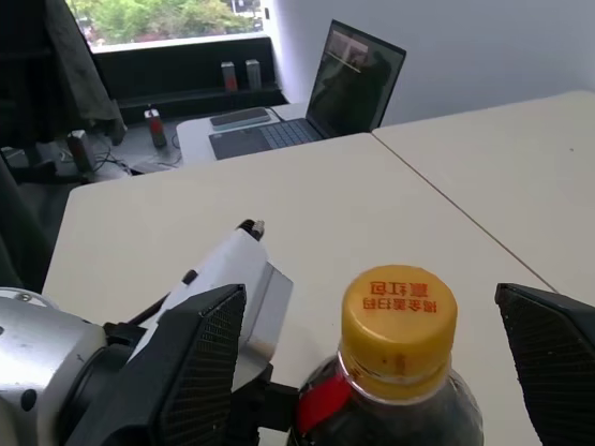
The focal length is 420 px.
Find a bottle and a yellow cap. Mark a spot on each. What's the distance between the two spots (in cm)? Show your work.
Bottle: at (387, 424), depth ≈ 11.5 cm
Yellow cap: at (399, 308), depth ≈ 10.1 cm
Gap in the image plane ≈ 3.3 cm
Depth gap = 11.5 - 10.1 = 1.4 cm
Straight-line distance = √(gap in the image plane² + depth gap²) = √(3.3² + 1.4²) = 3.6 cm
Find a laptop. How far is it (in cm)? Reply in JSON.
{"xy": [360, 64], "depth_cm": 85.9}
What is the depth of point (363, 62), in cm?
84.9
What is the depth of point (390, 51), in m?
0.779
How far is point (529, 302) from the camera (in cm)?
8.9
